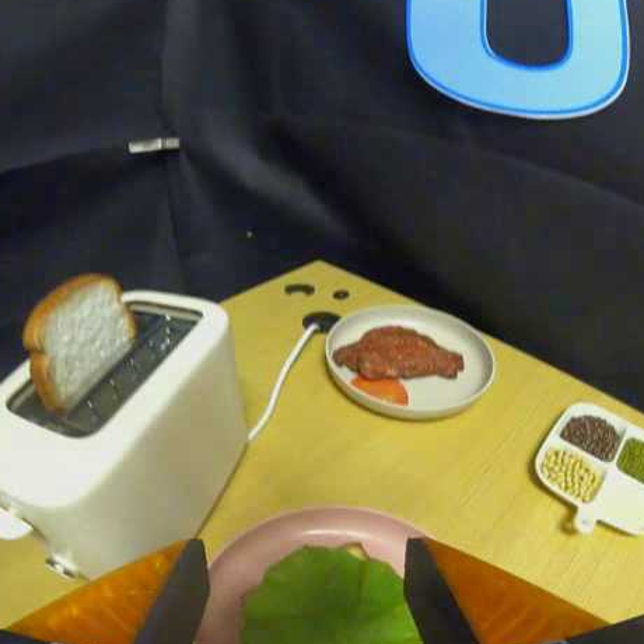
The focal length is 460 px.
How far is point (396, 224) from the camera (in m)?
0.658
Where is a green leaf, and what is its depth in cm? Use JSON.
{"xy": [335, 630], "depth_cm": 24.3}
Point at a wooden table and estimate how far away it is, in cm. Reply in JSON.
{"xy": [387, 455], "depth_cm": 44.2}
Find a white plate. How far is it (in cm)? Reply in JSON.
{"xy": [450, 392], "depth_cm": 51.1}
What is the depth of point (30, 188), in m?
0.636
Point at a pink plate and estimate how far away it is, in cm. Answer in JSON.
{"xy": [282, 542], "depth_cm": 32.5}
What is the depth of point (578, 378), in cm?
57.0
